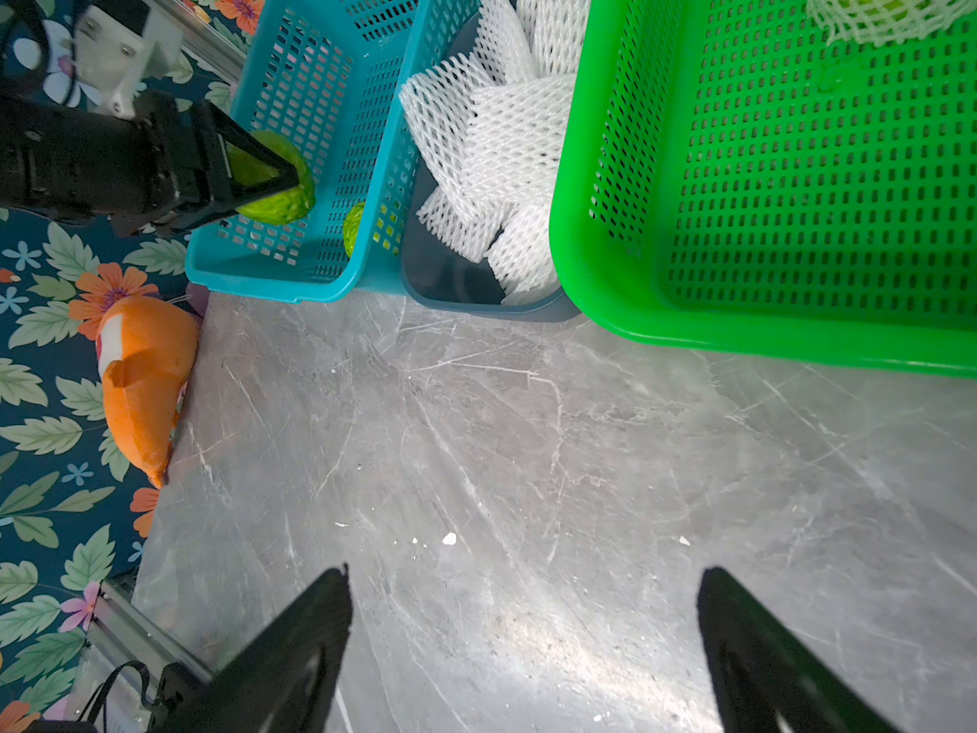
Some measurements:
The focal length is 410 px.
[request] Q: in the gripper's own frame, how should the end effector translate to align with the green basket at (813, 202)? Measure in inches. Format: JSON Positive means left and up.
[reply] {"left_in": -7.1, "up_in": 2.2}
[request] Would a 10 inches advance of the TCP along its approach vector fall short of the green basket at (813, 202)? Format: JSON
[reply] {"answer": false}
